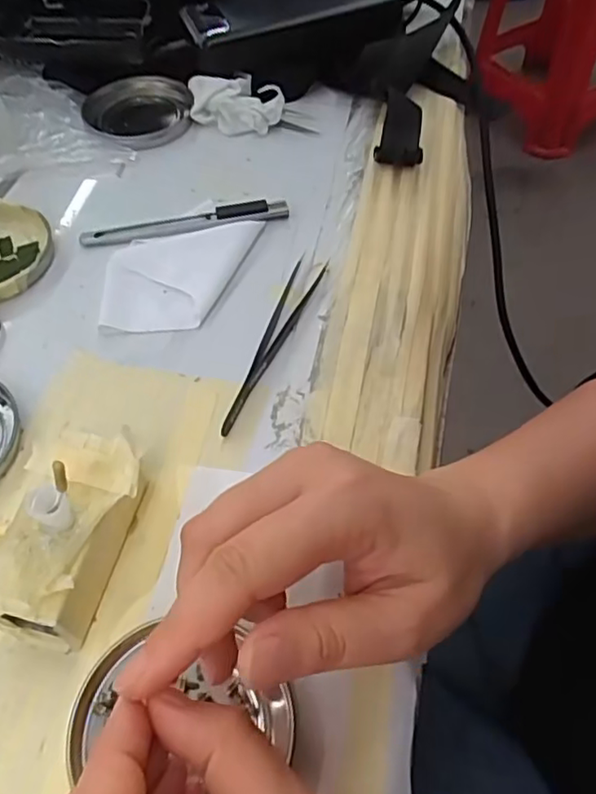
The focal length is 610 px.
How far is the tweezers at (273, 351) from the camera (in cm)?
32.6
